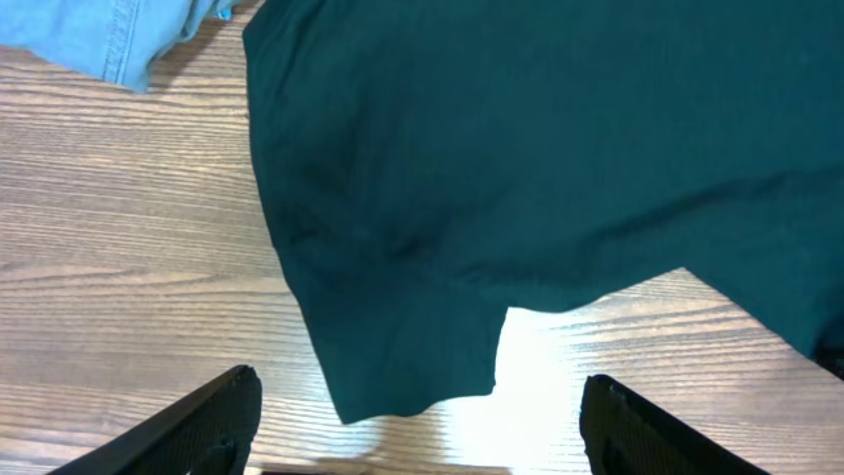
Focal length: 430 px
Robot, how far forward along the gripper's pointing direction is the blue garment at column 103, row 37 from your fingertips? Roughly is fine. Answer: about 8 inches
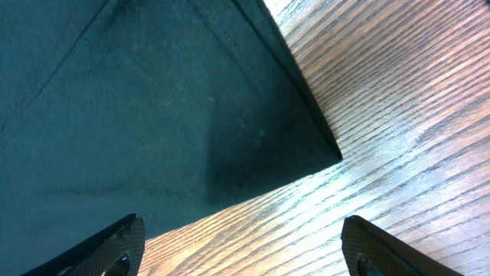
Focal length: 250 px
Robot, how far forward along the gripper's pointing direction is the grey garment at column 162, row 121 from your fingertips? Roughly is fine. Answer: about 3 inches
